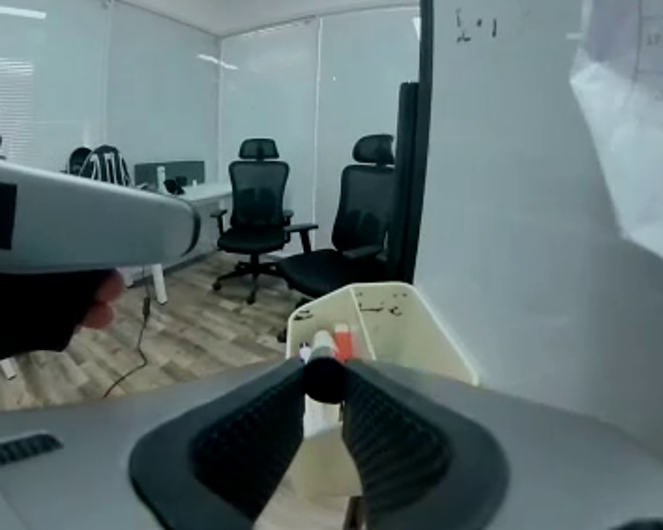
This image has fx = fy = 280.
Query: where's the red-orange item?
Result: it's inside the cream container, next to a whitish item.
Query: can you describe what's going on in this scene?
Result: it's an office with a wood-look floor, black mesh chairs, a white desk and frosted panels along the back. in front, a gripper is pointed at a cream container beside a whiteboard. part of a hand and a grey device show at the left edge.
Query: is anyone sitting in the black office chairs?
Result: no, the chairs are empty.
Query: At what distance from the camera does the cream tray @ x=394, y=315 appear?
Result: 23 cm
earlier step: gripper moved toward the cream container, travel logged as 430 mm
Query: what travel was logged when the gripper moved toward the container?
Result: the logged travel was 430 mm.
